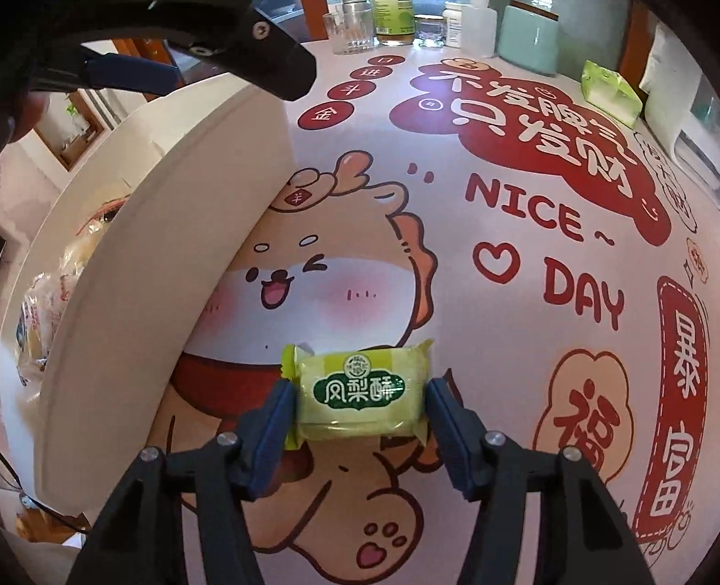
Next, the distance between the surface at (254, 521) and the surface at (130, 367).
10.0 centimetres
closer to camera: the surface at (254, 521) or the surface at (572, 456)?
the surface at (572, 456)
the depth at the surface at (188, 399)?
13.0 centimetres
